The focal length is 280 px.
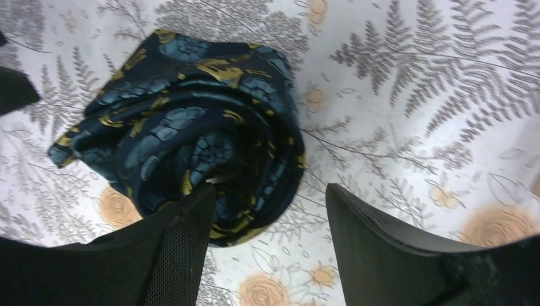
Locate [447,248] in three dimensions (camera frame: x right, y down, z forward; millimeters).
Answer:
(39, 21, 61)

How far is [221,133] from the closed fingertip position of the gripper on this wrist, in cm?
4.1

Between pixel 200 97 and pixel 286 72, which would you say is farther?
pixel 286 72

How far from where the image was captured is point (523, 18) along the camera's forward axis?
162 millimetres

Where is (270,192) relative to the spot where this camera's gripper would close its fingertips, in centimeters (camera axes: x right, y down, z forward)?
(-0.1, 0.2, 0.9)

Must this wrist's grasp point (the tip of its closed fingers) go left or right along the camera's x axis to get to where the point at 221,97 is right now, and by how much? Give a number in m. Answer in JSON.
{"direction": "left", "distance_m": 0.026}

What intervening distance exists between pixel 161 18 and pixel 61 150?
11.9 centimetres

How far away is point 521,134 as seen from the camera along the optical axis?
17.0 cm

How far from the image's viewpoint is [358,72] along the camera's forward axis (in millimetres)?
185

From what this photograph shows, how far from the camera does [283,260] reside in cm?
21.4

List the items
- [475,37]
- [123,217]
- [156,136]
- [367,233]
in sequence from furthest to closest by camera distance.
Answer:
[123,217] > [475,37] > [156,136] > [367,233]

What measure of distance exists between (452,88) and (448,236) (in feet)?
0.324

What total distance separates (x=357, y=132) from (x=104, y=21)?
219 mm

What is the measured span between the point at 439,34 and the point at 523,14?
0.146 ft

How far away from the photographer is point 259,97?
14.3 cm

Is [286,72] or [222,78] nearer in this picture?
[222,78]

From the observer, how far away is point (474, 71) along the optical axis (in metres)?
0.171

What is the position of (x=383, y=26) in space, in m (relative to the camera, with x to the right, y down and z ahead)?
(0.072, -0.085, 0.178)

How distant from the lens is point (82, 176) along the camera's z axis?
24.5 centimetres

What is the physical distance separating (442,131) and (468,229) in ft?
0.225

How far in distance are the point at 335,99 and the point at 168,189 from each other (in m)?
0.122

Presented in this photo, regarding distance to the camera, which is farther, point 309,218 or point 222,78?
point 309,218

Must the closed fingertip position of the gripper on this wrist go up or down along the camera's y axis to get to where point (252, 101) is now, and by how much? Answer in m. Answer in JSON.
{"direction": "up", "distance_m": 0.047}

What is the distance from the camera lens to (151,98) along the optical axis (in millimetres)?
155

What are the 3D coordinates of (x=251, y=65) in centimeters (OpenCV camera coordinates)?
(-1.2, -5.3, 16.0)

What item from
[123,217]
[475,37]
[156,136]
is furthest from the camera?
[123,217]

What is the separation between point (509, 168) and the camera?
0.173 metres
